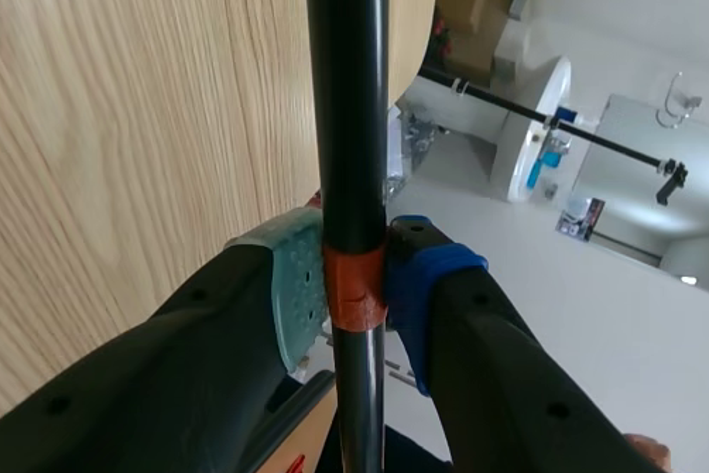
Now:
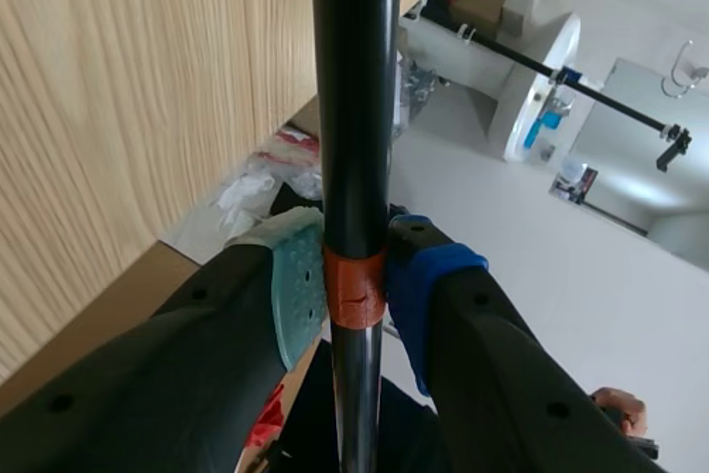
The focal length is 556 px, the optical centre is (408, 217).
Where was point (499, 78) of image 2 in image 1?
[496, 123]
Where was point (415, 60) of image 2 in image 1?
[414, 112]
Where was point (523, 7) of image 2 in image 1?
[513, 54]
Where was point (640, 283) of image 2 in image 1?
[656, 313]
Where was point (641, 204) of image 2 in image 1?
[653, 230]
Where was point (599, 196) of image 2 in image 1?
[609, 226]
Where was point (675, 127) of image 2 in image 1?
[671, 162]
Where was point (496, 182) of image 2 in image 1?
[503, 224]
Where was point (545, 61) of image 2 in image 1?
[539, 104]
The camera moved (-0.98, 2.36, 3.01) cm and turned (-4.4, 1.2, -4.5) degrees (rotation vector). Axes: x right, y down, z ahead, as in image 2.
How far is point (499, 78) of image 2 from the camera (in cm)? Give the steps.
In image 1: (496, 123)
Lens distortion: small
Without the rotation = (496, 123) rotated by (4.4, -1.2, 4.5) degrees = (494, 86)
Shift in y = 86 - 78 = 8 px, too small to triangulate
Depth: about 197.2 cm
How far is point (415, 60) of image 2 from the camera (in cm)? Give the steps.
In image 1: (414, 112)
Lens distortion: small
Without the rotation = (414, 112) rotated by (4.4, -1.2, 4.5) degrees = (412, 67)
Shift in y = 67 - 60 = 7 px, too small to triangulate
Depth: about 207.2 cm
